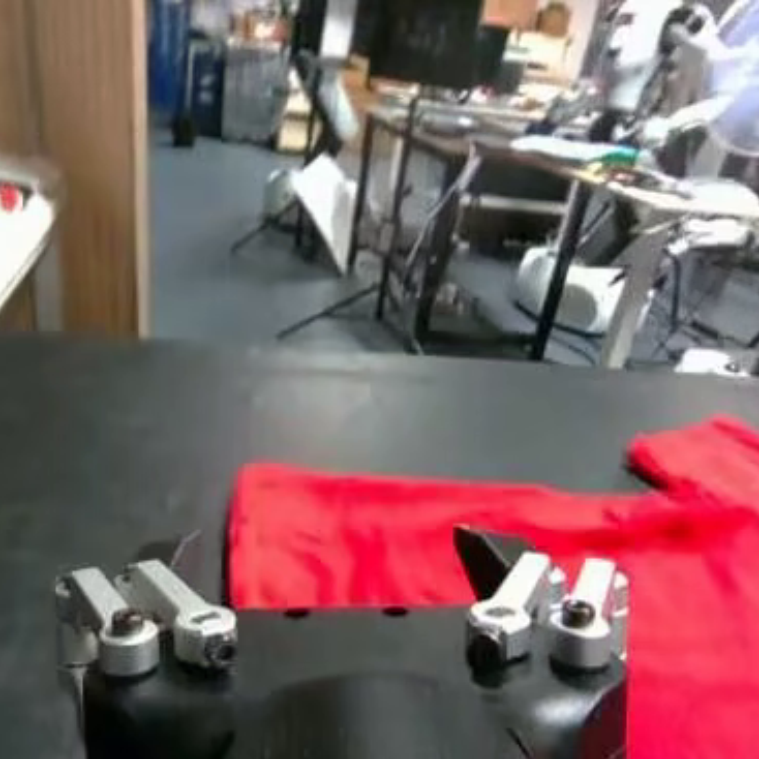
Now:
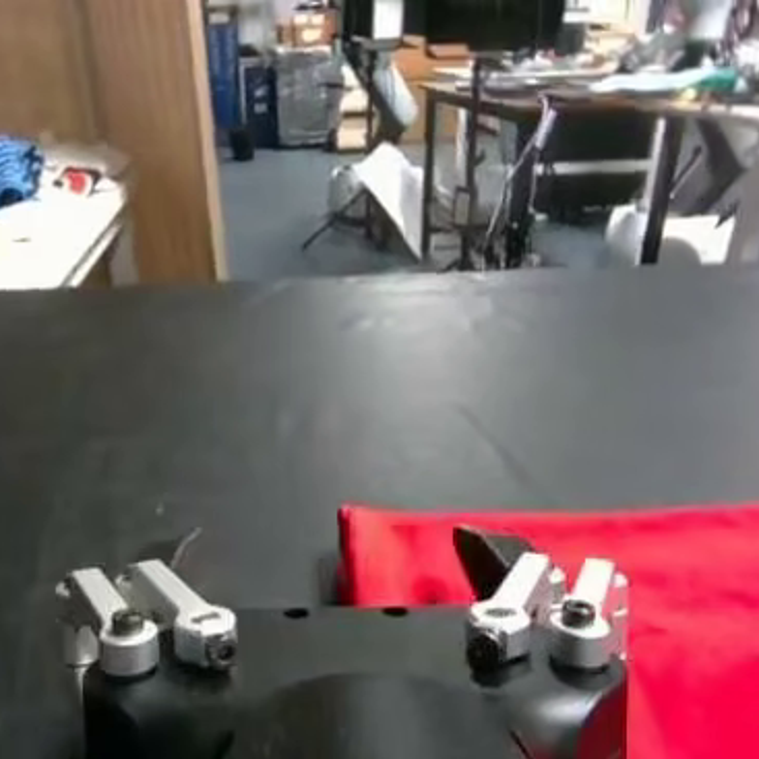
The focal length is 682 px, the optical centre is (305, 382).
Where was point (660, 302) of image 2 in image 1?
[512, 402]
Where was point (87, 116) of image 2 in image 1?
[25, 118]
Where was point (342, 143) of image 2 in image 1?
[283, 143]
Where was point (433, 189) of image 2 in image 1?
[365, 204]
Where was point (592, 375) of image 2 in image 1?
[439, 472]
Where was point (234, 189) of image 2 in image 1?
[170, 180]
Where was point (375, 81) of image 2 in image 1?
[319, 95]
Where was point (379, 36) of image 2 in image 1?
[327, 52]
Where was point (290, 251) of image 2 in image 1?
[220, 250]
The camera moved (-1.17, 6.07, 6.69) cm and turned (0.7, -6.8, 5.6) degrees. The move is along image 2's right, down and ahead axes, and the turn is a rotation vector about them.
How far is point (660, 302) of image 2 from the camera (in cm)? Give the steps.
Match in image 1: (512, 402)
Lens distortion: small
Without the rotation = (512, 402) rotated by (-0.7, 6.8, -5.6) degrees = (606, 386)
Disparity in y = 386 − 302 = 84 px
Pixels from centre = 386 − 382 = 4 px
Depth = (focal length × move down − pixels from centre × move ahead) / disparity = (682 × 6.07 − 4 × 6.69) / 84 = (4139.74 − 26.76) / 84 = 4112.98 / 84 = 49.0 cm
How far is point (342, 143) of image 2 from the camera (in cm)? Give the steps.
Match in image 1: (283, 143)
Lens distortion: small
Without the rotation = (283, 143) rotated by (-0.7, 6.8, -5.6) degrees = (341, 151)
Disparity in y = 151 − 143 = 8 px, too small to triangulate
Depth ≈ 584.7 cm
